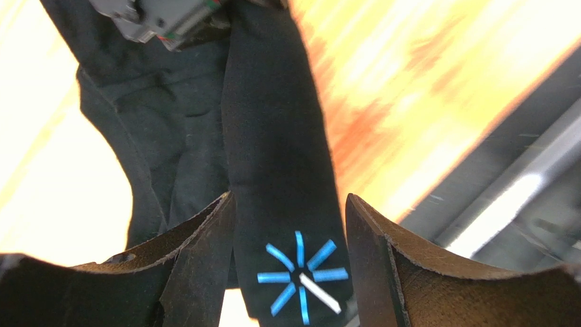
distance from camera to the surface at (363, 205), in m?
0.127
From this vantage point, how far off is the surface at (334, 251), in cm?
22.8
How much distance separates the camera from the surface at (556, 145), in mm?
199
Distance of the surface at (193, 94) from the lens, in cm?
24.3
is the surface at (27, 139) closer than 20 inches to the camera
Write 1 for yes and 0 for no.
1
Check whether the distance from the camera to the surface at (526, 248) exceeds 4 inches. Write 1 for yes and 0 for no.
1
